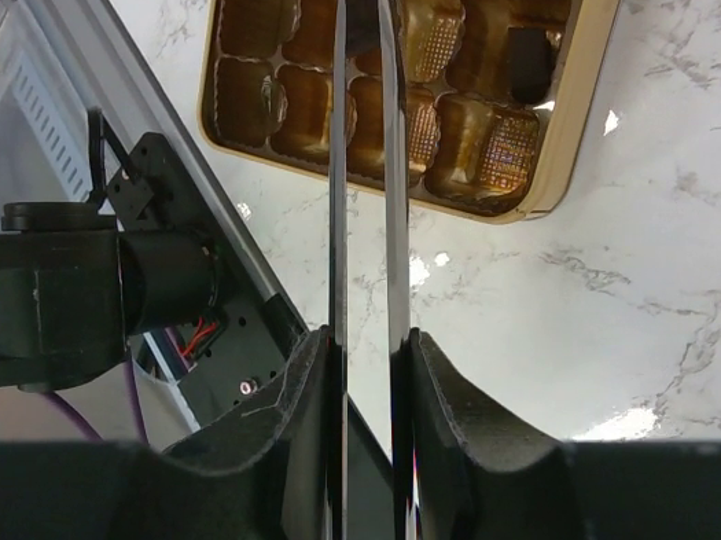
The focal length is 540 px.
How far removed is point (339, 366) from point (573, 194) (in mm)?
161

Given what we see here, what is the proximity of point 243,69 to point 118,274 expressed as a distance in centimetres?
12.3

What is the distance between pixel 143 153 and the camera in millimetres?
377

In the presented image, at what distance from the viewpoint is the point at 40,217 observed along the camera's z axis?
0.819 feet

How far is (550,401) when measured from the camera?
0.845 ft

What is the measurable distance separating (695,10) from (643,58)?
0.025 meters

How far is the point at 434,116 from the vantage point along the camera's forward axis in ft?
0.729

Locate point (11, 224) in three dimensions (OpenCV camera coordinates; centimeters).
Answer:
(-15.9, -2.1, 24.8)

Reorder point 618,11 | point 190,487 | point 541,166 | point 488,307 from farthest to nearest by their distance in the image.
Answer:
point 488,307 > point 618,11 > point 541,166 > point 190,487

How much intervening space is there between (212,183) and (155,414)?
0.182m

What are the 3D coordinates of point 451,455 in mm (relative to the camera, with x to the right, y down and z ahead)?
(12, 24, 70)

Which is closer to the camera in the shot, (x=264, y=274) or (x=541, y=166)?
(x=541, y=166)

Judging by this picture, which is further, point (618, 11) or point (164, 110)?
point (164, 110)

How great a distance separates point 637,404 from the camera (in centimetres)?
23.7

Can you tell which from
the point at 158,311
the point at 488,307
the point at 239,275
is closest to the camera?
the point at 488,307

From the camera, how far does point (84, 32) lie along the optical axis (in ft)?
1.341

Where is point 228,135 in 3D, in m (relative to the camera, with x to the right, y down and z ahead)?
(-0.070, -0.072, 0.288)

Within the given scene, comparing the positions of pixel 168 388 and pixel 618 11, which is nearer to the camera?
pixel 618 11

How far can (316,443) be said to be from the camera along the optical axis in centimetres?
10.2

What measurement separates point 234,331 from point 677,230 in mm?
256

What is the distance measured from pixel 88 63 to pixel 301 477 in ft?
1.393

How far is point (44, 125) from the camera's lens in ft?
1.465

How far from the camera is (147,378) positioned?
410 mm
